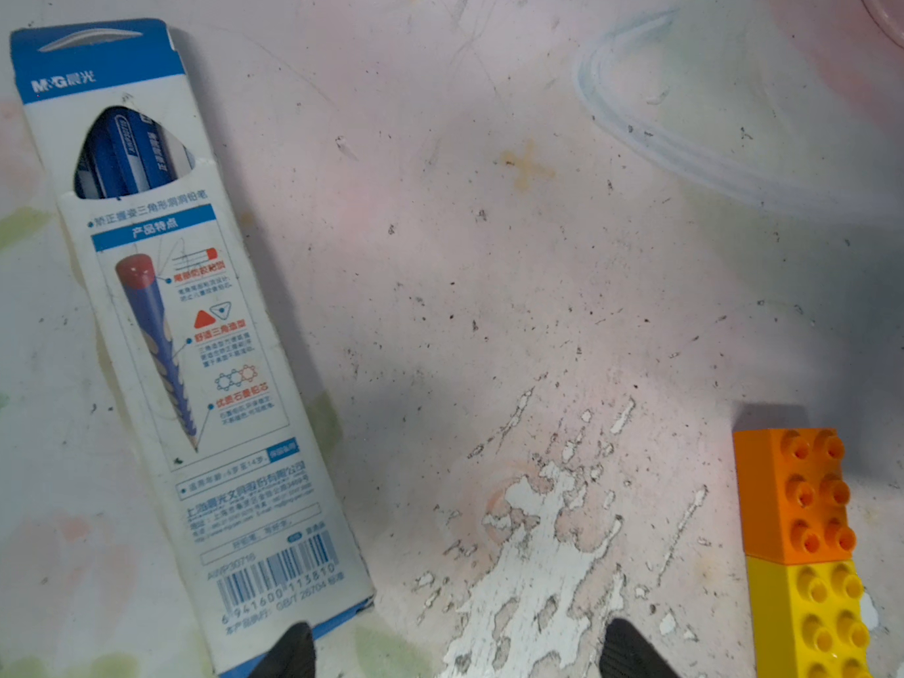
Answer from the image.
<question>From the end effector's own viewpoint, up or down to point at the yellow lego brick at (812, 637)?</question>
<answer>down</answer>
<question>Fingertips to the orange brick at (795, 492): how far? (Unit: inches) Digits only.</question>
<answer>5.7</answer>
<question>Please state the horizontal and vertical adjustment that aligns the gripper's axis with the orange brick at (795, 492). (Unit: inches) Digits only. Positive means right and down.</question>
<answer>(5.0, 0.9)</answer>
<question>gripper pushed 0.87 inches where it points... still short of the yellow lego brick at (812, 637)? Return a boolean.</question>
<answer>true</answer>
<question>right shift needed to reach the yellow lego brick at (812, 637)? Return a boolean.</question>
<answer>true</answer>
